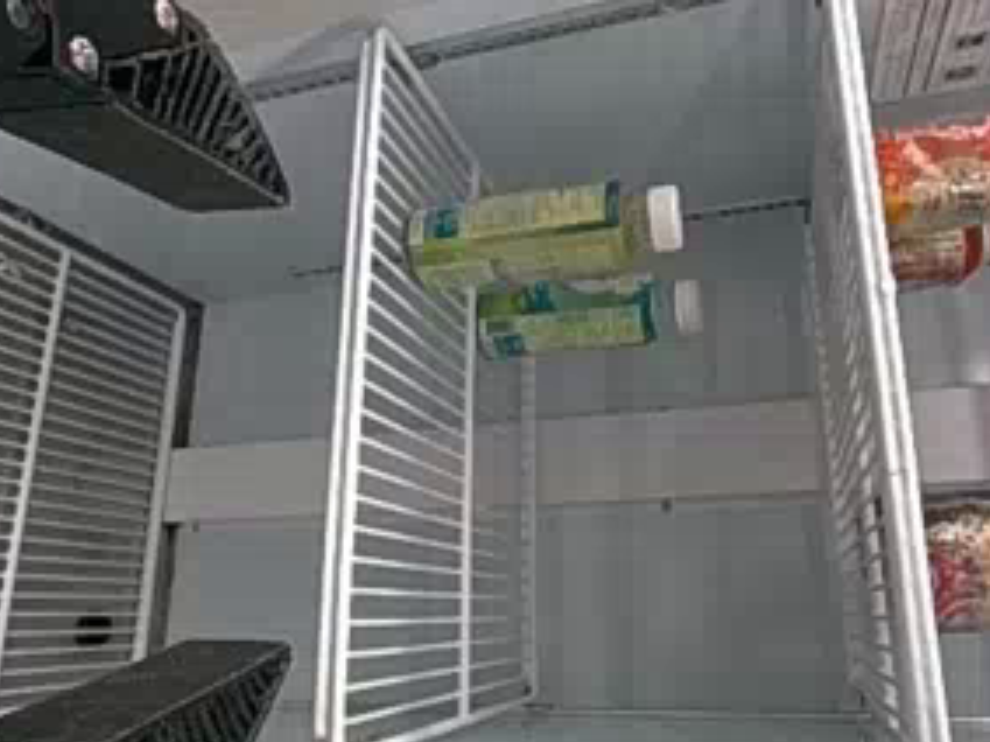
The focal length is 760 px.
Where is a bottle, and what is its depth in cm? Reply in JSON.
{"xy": [550, 236], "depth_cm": 47.7}
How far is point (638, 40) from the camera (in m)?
0.52
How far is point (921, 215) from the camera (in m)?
0.45
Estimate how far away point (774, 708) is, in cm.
65.7
